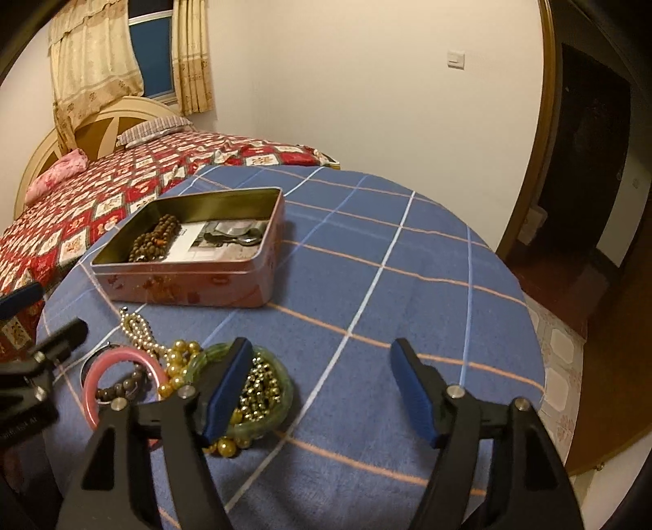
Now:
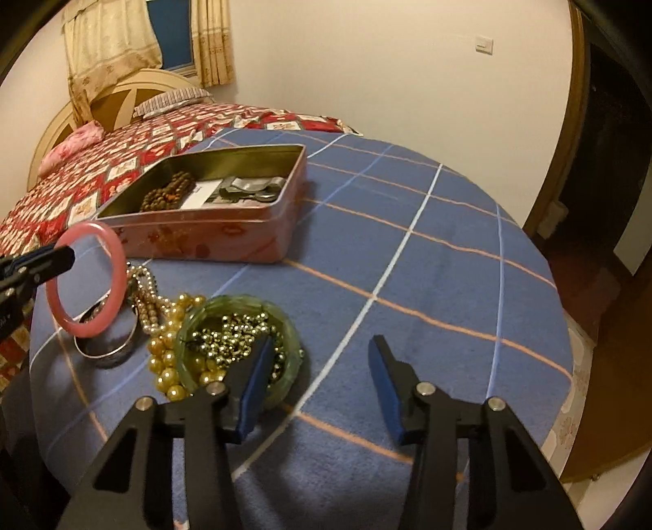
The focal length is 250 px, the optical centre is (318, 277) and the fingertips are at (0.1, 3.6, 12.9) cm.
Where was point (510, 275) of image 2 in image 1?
[479, 300]
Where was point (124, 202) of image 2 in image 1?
[115, 247]
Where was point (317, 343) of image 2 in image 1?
[302, 378]
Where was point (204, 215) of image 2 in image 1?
[193, 267]
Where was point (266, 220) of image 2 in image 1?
[249, 271]
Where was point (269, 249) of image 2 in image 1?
[254, 296]
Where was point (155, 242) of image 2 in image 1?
[149, 289]
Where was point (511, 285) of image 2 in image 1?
[480, 309]
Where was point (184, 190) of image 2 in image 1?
[171, 233]
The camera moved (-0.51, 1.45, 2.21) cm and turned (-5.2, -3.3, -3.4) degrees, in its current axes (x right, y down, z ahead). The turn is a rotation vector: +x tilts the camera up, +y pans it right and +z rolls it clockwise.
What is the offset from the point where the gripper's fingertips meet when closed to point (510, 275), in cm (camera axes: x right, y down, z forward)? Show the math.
Same point in image 1: (479, 300)
Lens distortion: too large to triangulate
Estimated depth ≈ 16.8 cm
Right of the camera ≈ 16.6 cm
Down from the camera ≈ -0.2 cm
Offset = (right, down, depth) - fingertips = (16.6, -0.2, 16.8) - (0.1, 3.6, 12.9) = (16.5, -3.8, 3.9) cm
If I closed now, would that point be between the fingertips? no
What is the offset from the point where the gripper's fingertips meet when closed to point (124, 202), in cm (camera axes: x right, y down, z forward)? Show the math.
Same point in image 1: (115, 247)
Lens distortion: noticeable, but triangulation still works here
Without the rotation = (115, 247) rotated by (5.2, 3.3, 3.4) degrees = (137, 214)
Parallax in x = 137 - 124 = 13 px
Pixels from centre = 137 - 318 = -181 px
Depth = (focal length × move right - pixels from centre × move ahead) / parallax = (250 × (-0.51) - (-181) × 2.21) / 13 = (-127.5 - (-400.01)) / 13 = 272.51 / 13 = 21.0 cm
Right of the camera ≈ -22.0 cm
Down from the camera ≈ -8.6 cm
Offset = (right, down, depth) - fingertips = (-22.0, -8.6, 21.0) - (0.1, 3.6, 12.9) = (-22.1, -12.2, 8.1) cm
If I closed now, would that point be between the fingertips? no
